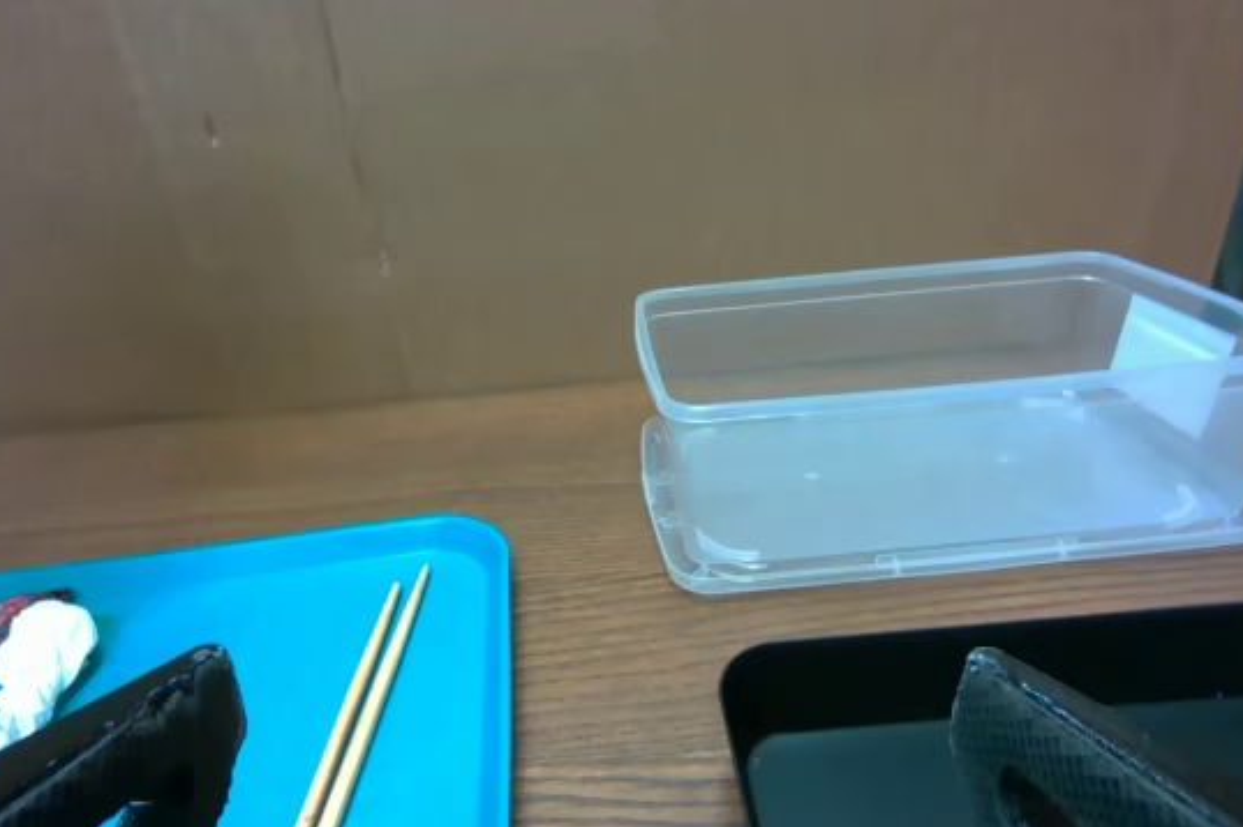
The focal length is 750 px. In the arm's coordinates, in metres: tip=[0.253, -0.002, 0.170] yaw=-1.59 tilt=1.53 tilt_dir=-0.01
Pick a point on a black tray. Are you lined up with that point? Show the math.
Black tray: at (1218, 673)
Where the gripper would land, going straight down: below the image
Error right in the image ≈ 0.233 m
Error up in the image ≈ 0.152 m
Image right, in the arm's axes = (cos(yaw), sin(yaw)) = (cos(-1.59), sin(-1.59)) = (-0.019, -1.000)
Image up, in the arm's axes = (-sin(yaw), cos(yaw)) = (1.000, -0.019)
Move = error right × image right + error up × image up = 0.233 × (-0.019, -1.000) + 0.152 × (1.000, -0.019) = (0.148, -0.236) m
New position = tip + move = (0.253, -0.002) + (0.148, -0.236) = (0.401, -0.238) m
Distance to move = √(0.148² + (-0.236)²) = 0.279 m
Lined up (within 0.02 m)? 0.279 ≥ 0.02, so no
